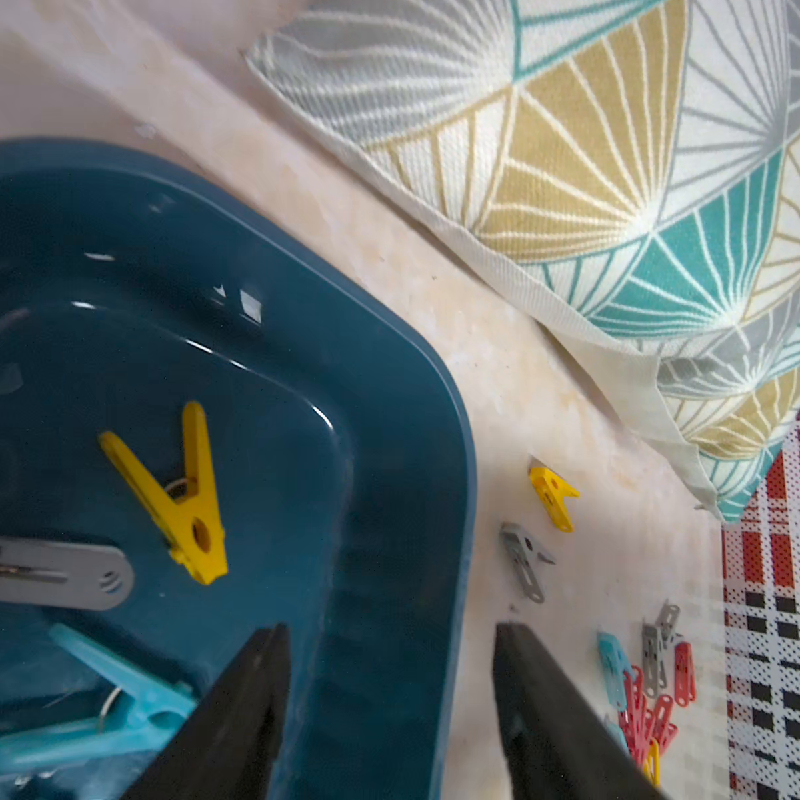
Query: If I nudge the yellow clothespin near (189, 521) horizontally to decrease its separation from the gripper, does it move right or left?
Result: right
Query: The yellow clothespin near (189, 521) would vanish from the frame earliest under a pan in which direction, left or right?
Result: right
